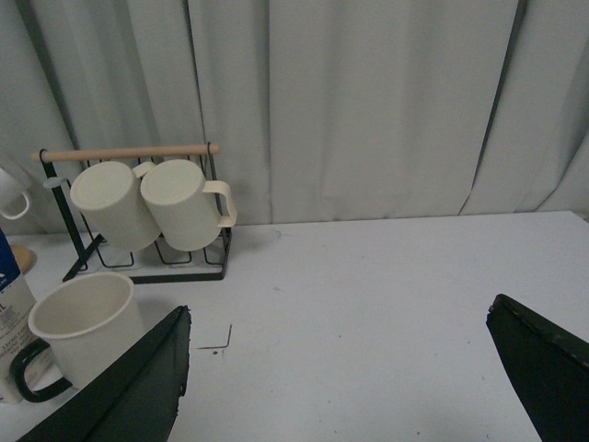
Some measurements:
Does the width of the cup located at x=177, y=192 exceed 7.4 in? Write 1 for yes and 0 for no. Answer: 0
